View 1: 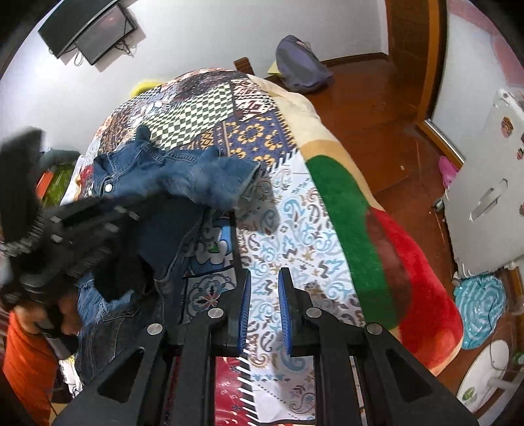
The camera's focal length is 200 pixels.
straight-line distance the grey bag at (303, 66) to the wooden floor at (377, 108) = 57 centimetres
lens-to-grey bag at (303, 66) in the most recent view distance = 105 centimetres
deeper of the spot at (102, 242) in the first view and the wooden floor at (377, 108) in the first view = the wooden floor at (377, 108) in the first view
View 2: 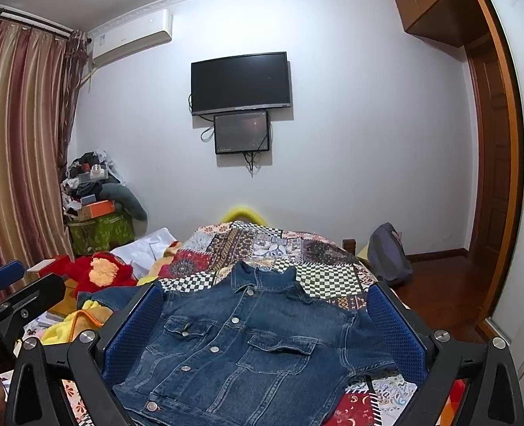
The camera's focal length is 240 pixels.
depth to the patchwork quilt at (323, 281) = 69 centimetres
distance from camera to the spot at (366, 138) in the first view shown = 90 centimetres
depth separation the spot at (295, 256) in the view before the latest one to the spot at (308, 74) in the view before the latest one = 89 centimetres
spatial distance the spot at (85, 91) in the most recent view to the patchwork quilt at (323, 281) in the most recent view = 266 centimetres
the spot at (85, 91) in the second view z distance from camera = 173 centimetres
